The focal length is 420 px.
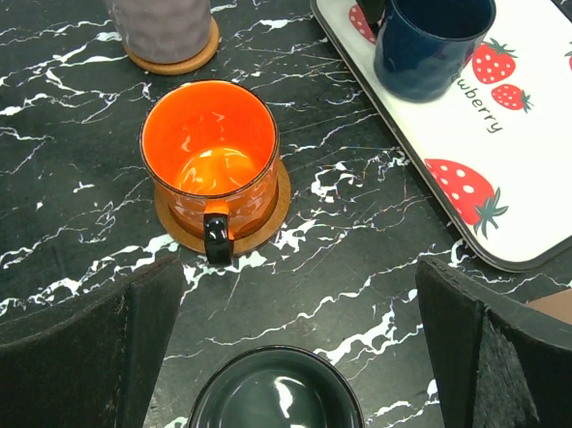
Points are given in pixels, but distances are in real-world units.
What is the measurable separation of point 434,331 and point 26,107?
0.395m

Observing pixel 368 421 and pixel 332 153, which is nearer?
pixel 368 421

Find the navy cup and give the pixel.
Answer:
[432, 34]

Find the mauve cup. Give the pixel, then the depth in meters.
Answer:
(155,20), 0.343 meters

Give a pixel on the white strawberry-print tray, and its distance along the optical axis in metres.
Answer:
[566, 145], 0.387 metres

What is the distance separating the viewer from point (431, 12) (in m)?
0.374

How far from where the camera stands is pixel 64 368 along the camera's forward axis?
3.26 inches

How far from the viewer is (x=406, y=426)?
29.4cm

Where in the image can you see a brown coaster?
(271, 217)

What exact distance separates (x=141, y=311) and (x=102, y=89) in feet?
1.095

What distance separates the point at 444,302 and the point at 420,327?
0.737ft

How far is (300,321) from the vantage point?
0.321m

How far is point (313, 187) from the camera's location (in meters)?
0.363

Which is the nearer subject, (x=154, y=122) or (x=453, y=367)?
(x=453, y=367)

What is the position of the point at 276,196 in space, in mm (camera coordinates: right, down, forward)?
(-7, -14, 344)

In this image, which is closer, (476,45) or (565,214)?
(476,45)

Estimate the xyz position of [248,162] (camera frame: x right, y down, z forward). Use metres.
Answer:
(-0.030, -0.042, 0.345)

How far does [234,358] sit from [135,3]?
275mm

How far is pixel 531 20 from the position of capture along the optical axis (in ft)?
1.462

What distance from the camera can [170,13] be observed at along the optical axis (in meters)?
0.340

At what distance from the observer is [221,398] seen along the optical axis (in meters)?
0.287
